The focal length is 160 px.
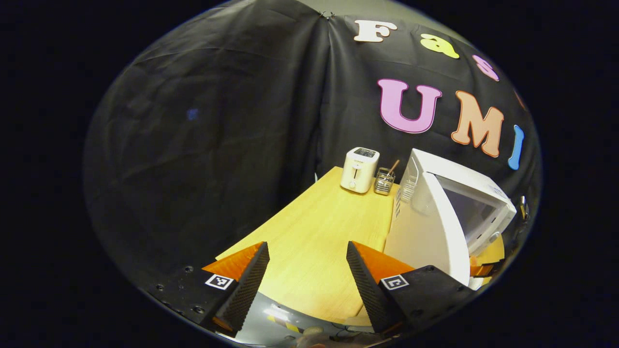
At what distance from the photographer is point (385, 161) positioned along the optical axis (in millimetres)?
729

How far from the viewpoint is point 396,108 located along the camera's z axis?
593mm

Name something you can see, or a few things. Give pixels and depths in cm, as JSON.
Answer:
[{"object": "toaster", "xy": [359, 169], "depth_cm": 55.9}]

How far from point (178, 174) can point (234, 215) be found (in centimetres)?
26.5

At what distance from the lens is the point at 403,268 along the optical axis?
0.07 metres

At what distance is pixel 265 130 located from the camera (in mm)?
513

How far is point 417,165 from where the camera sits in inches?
13.36

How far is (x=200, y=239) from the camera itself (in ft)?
1.22

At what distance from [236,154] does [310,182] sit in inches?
22.40

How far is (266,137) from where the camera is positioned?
0.53 metres

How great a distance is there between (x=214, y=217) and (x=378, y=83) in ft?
3.15

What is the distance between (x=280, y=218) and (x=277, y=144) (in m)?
0.32

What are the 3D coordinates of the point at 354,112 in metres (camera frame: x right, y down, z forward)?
(0.238, -0.384, 0.718)

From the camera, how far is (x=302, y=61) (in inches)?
21.30

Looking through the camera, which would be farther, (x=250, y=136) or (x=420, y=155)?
(x=250, y=136)

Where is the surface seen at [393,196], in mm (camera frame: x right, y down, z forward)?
(368, 93, 599)

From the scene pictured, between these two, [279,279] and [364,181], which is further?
[364,181]

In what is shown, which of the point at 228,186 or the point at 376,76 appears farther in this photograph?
the point at 376,76
